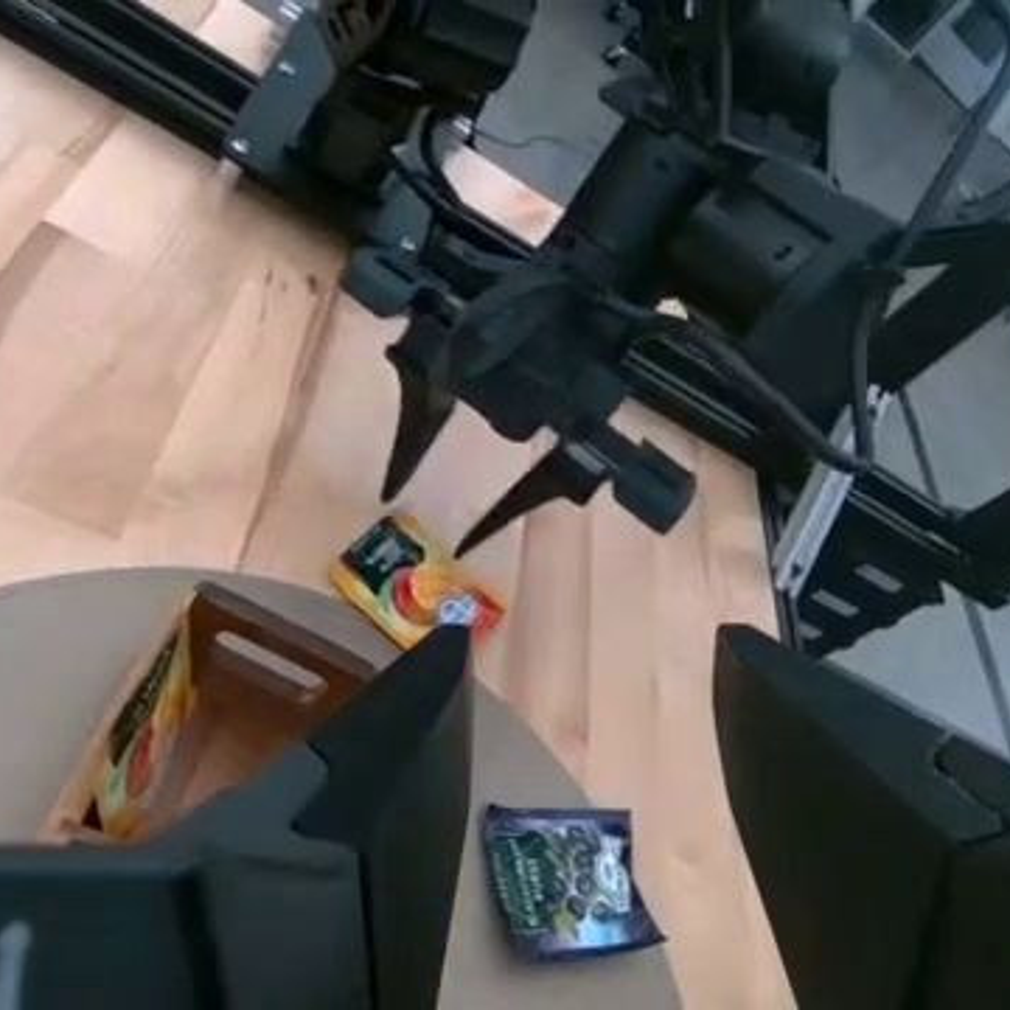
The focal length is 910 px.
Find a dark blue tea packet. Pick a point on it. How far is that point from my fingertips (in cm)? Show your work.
Where the fingertips would meet: pixel (599, 672), depth ≈ 11.0 cm
Dark blue tea packet: pixel (559, 851), depth ≈ 38.2 cm
Ahead = object depth - fingertip depth = 38.2 - 11.0 = 27.2 cm
Right of the fingertips ≈ 0.9 cm
Down from the fingertips ≈ 12.3 cm
Distance = sqrt(ahead^2 + right^2 + down^2) = sqrt(27.2^2 + 0.9^2 + 12.3^2) = 29.9 cm
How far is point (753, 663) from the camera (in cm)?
9.0
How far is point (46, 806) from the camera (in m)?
0.291
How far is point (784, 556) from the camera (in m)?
0.617
